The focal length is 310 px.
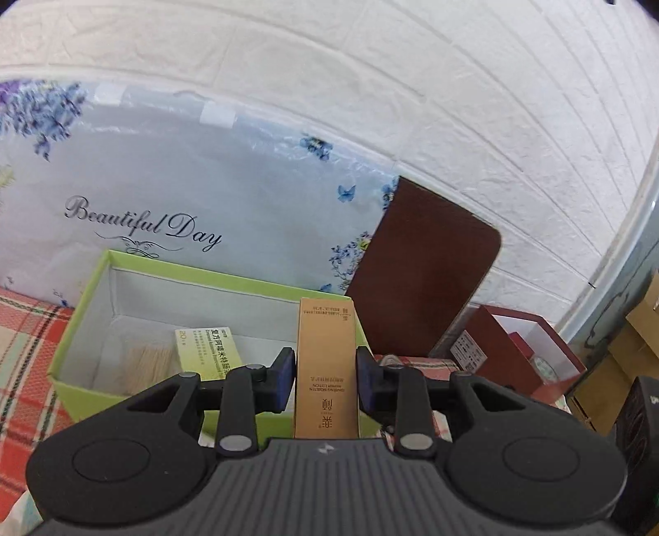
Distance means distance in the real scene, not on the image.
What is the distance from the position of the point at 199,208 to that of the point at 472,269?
0.357 meters

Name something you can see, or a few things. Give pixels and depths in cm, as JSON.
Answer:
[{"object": "tall tan carton", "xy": [325, 371], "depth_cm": 13.7}, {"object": "green box", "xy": [103, 289], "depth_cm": 24.9}]

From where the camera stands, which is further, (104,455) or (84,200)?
(84,200)

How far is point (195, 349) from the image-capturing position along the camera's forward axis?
0.294 meters

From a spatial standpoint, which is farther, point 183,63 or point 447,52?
point 447,52

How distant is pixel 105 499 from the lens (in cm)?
3.4

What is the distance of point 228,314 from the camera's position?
0.331m

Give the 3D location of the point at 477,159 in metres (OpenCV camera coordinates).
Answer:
(0.189, -0.148, 0.324)

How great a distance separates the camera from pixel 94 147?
19.7cm

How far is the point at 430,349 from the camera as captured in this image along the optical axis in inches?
19.05

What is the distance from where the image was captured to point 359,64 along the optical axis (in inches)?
9.35

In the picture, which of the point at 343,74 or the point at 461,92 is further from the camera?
the point at 461,92

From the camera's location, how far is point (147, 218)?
0.829ft

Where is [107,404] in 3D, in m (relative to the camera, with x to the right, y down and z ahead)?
(-0.148, 0.085, 0.157)

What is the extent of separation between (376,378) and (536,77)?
427 millimetres

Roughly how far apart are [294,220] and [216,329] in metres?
0.151

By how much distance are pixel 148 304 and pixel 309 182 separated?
219 mm

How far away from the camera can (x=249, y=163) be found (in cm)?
25.2
